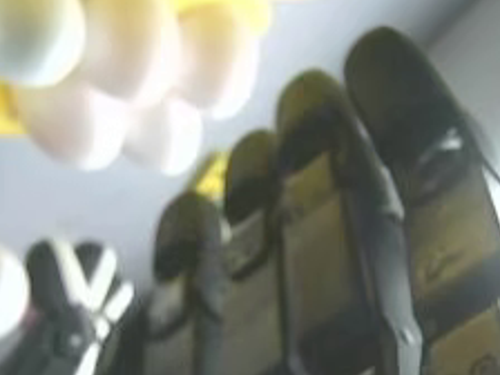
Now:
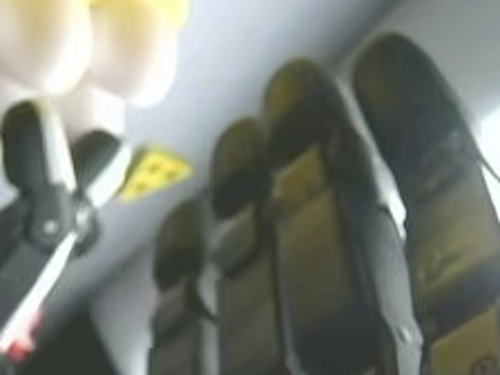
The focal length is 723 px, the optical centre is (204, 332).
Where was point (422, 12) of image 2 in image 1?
[499, 12]
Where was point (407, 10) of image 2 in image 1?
[484, 10]
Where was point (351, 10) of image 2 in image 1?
[427, 12]
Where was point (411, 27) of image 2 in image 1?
[489, 29]
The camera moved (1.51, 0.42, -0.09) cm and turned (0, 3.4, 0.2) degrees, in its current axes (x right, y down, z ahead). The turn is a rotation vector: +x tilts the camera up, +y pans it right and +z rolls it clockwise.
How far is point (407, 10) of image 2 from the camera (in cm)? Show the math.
Same point in image 1: (484, 10)
Lens distortion: small
With the camera's turn undone = (484, 10) rotated by (0, -3.4, -0.2) degrees = (435, 16)
Parallax in x = 435 - 407 = 28 px
Pixels from centre = 435 - 204 = 231 px
Depth = (focal length · move right - pixels from centre · move ahead) / parallax = (723 · 1.51 - 231 · (-0.09)) / 28 = (1091.73 - (-20.79)) / 28 = 1112.52 / 28 = 39.7 cm
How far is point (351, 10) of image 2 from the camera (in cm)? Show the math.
Same point in image 1: (427, 12)
Lens distortion: small
With the camera's turn undone = (427, 12) rotated by (0, -3.4, -0.2) degrees = (380, 17)
Parallax in x = 380 - 351 = 29 px
Pixels from centre = 380 - 204 = 176 px
Depth = (focal length · move right - pixels from centre · move ahead) / parallax = (723 · 1.51 - 176 · (-0.09)) / 29 = (1091.73 - (-15.84)) / 29 = 1107.57 / 29 = 38.2 cm
